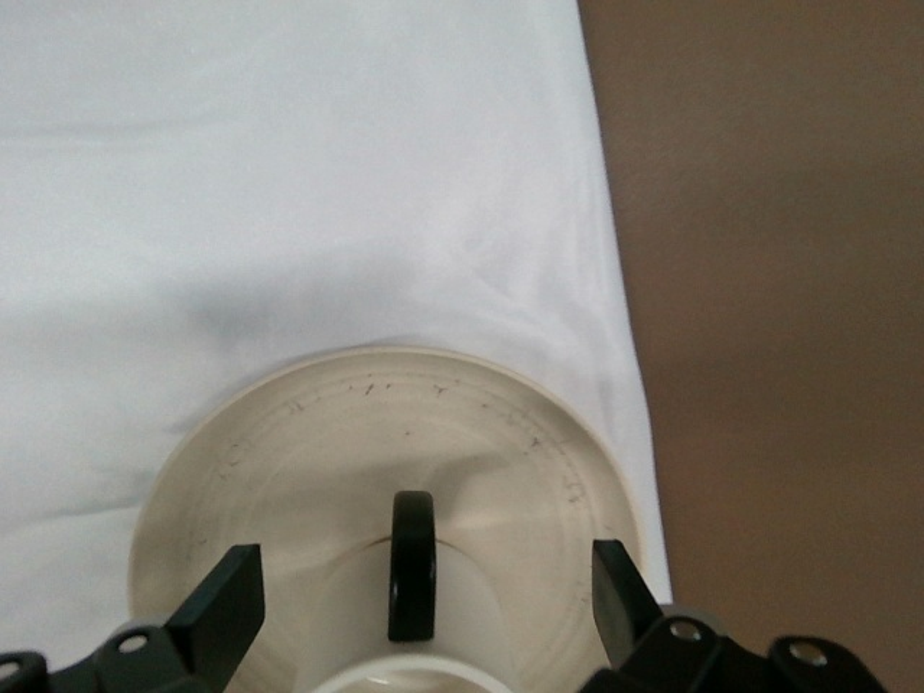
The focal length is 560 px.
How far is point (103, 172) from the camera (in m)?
0.228
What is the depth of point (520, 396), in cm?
25.4
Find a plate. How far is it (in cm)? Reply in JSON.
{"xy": [296, 468], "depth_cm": 25.3}
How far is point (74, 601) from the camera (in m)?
0.260
